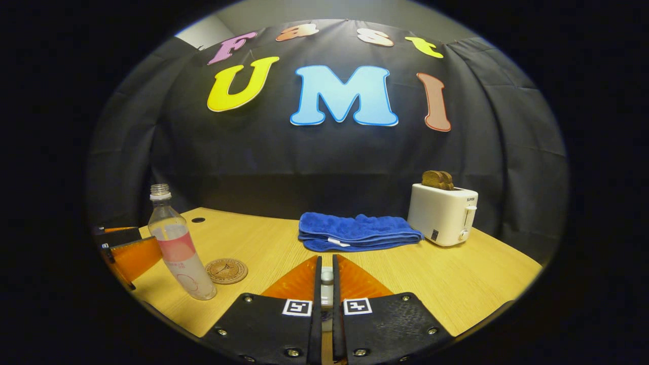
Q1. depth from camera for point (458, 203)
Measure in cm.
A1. About 29.8 centimetres from the camera.

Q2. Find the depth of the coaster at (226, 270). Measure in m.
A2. Looks like 0.227 metres.

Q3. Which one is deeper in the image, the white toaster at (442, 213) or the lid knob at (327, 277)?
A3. That would be the white toaster.

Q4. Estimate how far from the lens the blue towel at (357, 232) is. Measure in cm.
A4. 42.5 centimetres.

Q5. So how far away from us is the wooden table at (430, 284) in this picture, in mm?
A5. Depth: 198 millimetres.

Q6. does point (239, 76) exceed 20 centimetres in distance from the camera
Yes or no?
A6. yes

